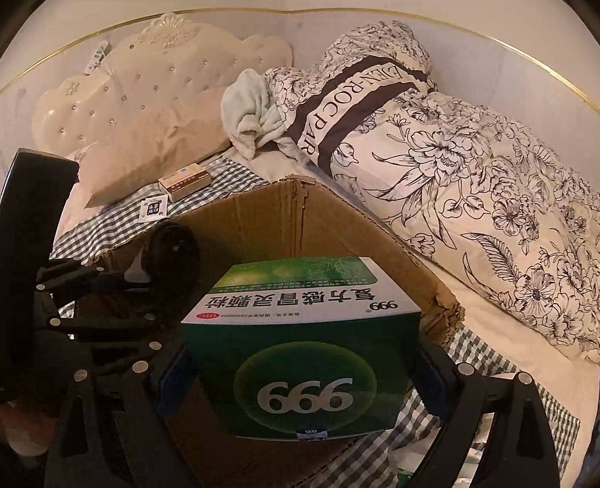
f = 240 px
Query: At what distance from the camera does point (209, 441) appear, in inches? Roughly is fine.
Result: Maybe 7 in.
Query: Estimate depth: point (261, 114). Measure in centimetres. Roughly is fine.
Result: Maybe 59 cm.
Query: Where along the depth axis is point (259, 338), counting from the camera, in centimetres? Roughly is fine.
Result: 8 cm, roughly.
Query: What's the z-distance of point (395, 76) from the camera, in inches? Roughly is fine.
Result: 16 in, roughly.
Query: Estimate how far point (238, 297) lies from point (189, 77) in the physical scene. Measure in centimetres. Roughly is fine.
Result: The distance is about 134 cm.
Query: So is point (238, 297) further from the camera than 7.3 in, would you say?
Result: No
